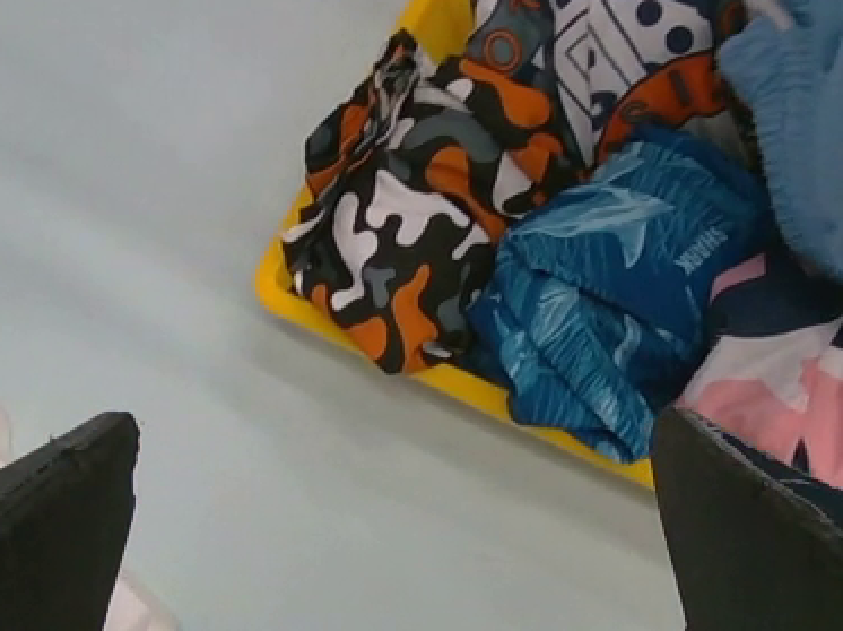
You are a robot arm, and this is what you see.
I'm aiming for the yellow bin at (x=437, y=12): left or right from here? Right.
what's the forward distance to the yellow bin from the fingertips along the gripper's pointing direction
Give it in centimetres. 35.1 centimeters.
